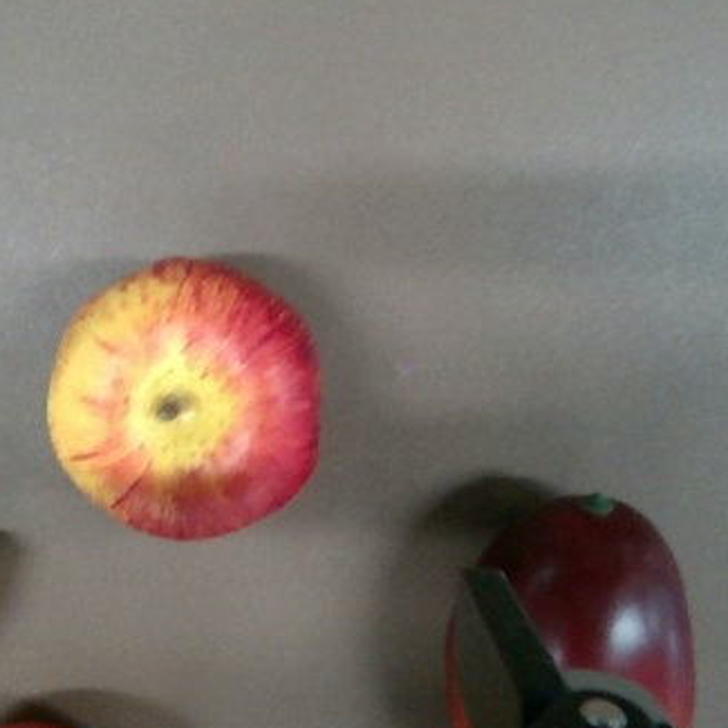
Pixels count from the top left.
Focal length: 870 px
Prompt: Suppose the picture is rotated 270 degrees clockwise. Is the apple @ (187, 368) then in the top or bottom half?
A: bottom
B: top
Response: A

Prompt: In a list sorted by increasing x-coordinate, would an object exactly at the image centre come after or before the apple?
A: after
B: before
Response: A

